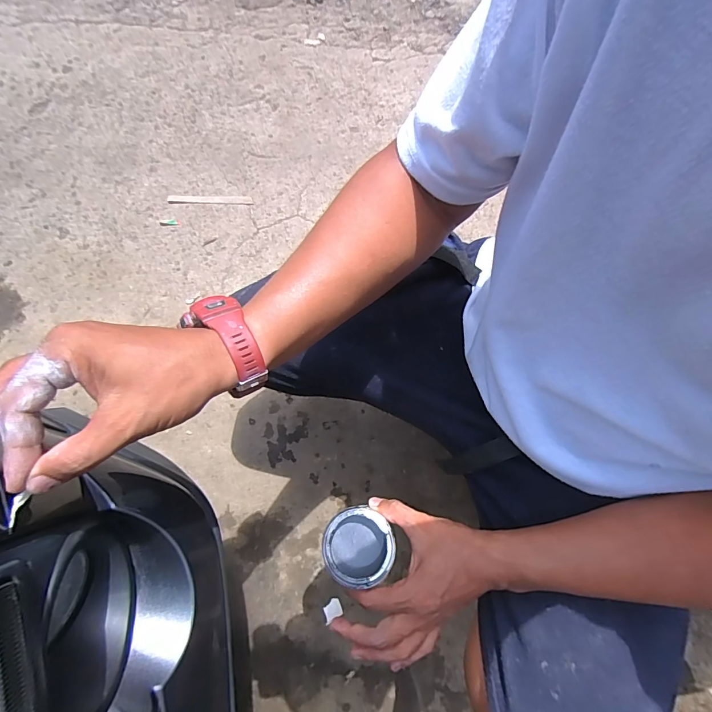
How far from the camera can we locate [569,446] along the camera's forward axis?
36.4cm

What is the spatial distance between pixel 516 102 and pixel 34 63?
1.383 metres

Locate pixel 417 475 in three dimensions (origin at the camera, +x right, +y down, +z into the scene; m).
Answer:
(0.121, 0.235, 0.760)

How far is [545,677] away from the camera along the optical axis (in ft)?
1.146

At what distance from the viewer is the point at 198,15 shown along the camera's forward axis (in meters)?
1.122

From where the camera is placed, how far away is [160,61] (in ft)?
3.343

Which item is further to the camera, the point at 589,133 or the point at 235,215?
the point at 235,215

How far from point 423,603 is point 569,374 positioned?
25.2 cm

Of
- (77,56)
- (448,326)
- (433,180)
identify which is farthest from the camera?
(77,56)

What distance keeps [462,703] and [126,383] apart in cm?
78.0

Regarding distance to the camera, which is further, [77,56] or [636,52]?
[77,56]

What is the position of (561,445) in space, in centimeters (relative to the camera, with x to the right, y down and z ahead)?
(19.5, 8.6, 36.8)

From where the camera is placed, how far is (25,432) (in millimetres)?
217

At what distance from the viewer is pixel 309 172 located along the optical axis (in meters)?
0.946

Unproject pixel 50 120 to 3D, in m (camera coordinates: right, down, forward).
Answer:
(-0.767, -0.593, 0.971)

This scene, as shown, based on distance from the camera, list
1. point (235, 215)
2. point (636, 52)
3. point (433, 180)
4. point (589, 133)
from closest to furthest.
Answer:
point (636, 52) → point (589, 133) → point (433, 180) → point (235, 215)

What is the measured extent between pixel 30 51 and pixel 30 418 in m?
1.360

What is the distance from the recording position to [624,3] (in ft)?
0.554

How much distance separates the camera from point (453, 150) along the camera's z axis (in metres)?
0.265

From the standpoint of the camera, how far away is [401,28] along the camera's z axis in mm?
1140

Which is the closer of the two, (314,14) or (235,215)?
(235,215)

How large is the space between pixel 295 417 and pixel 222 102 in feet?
2.722

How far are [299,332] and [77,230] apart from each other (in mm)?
884
